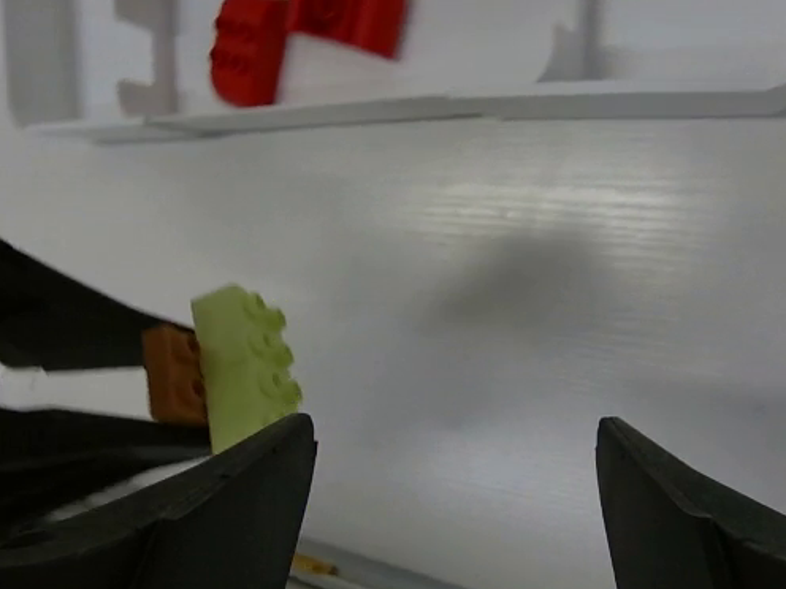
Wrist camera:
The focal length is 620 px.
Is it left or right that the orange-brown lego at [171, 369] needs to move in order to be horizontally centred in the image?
right
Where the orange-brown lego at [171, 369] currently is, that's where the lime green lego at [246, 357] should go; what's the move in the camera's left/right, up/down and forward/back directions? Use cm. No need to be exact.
2 to the left; 0 down; 1 back
